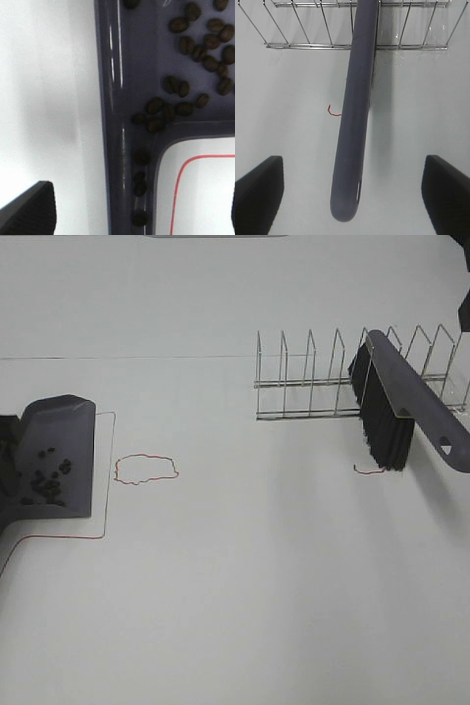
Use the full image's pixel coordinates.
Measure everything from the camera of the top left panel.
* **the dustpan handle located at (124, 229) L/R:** left
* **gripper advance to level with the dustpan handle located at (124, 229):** 5.1 cm
